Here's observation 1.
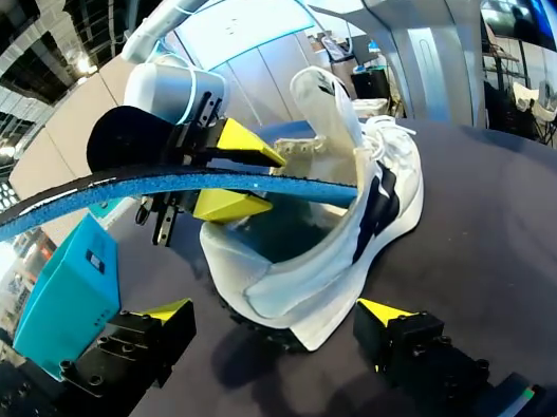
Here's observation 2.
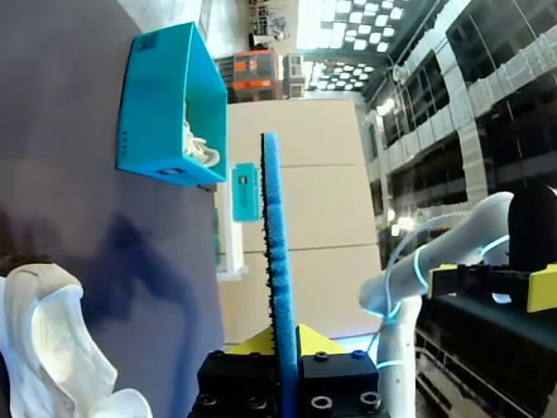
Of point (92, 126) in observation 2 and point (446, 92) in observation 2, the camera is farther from point (446, 92) in observation 2.
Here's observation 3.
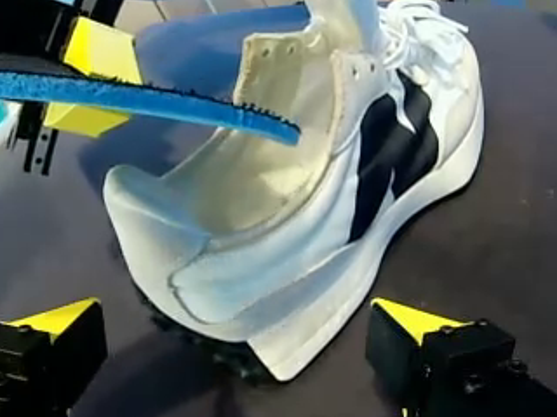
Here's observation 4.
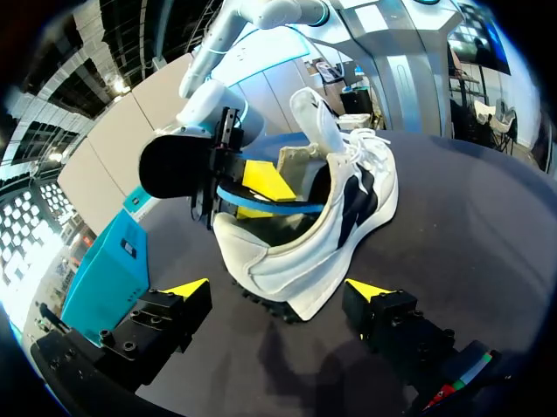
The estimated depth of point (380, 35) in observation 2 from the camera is 248.0 inches.
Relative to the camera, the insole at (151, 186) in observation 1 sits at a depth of 2.5 inches.
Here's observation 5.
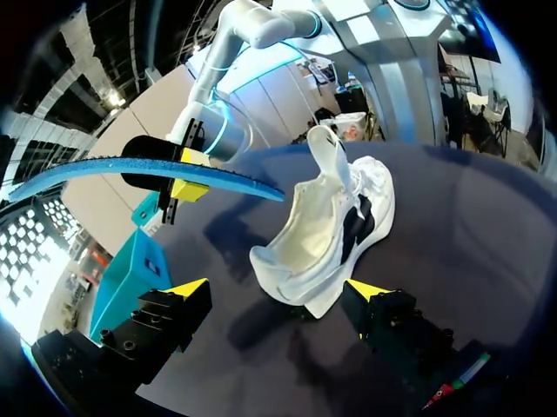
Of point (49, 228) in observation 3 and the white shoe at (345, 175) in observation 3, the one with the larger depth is point (49, 228) in observation 3.
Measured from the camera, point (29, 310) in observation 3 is 11.0 inches away.
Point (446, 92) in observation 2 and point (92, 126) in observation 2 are 261.8 inches apart.
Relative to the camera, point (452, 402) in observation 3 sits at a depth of 2.5 inches.
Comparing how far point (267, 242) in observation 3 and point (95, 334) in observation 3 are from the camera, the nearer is point (95, 334) in observation 3.
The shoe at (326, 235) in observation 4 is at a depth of 5.5 inches.
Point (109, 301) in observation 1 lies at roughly 11.2 inches from the camera.
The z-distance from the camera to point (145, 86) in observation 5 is 140.6 inches.
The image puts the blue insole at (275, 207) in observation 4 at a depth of 4.6 inches.
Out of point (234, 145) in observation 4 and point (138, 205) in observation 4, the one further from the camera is point (138, 205) in observation 4.
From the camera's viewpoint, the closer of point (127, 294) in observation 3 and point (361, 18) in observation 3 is point (361, 18) in observation 3.
